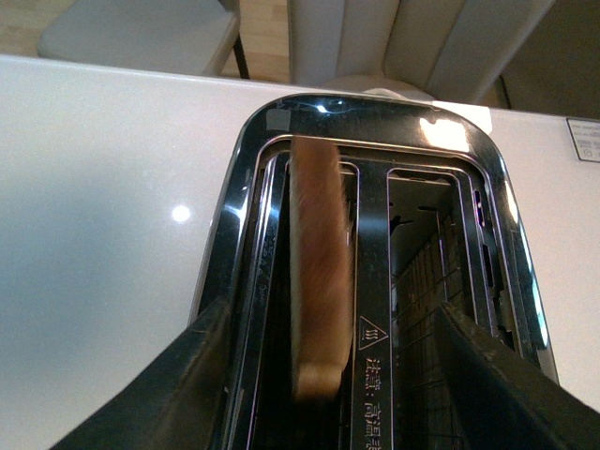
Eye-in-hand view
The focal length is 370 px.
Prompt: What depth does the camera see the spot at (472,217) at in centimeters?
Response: 18.2 cm

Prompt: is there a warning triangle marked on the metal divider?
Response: Yes, there is.

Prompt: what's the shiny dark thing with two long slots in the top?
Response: A toaster.

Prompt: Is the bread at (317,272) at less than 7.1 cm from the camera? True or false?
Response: false

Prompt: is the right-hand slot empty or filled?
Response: Empty.

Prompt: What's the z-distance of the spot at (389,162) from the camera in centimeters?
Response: 19.4 cm

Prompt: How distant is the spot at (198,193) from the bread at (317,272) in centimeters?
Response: 31.5 cm

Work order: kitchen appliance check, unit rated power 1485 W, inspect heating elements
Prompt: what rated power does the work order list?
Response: The work order lists a rated power of 1485 W.

